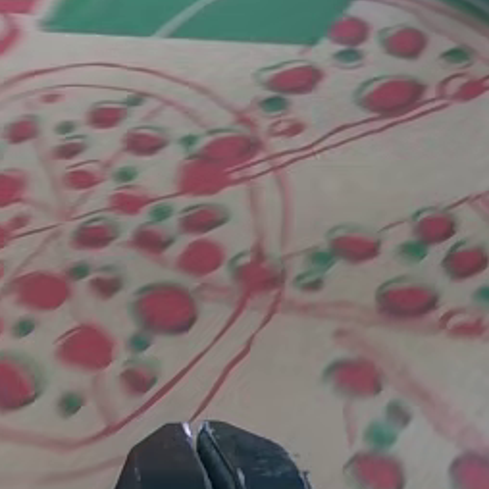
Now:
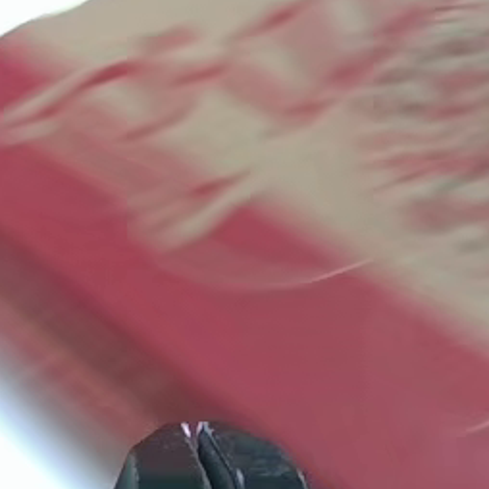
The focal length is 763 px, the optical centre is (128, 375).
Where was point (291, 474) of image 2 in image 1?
on the gripper
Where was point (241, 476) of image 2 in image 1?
on the gripper
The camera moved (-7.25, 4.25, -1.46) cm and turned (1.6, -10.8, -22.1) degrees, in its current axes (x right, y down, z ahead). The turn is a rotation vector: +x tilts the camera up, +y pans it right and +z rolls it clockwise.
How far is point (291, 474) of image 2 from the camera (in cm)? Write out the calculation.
In image 1: it moves with the camera, so can't triangulate
Depth by eye ≈ 7.6 cm
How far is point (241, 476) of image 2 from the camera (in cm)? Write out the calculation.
In image 1: it moves with the camera, so can't triangulate
Depth by eye ≈ 7.5 cm
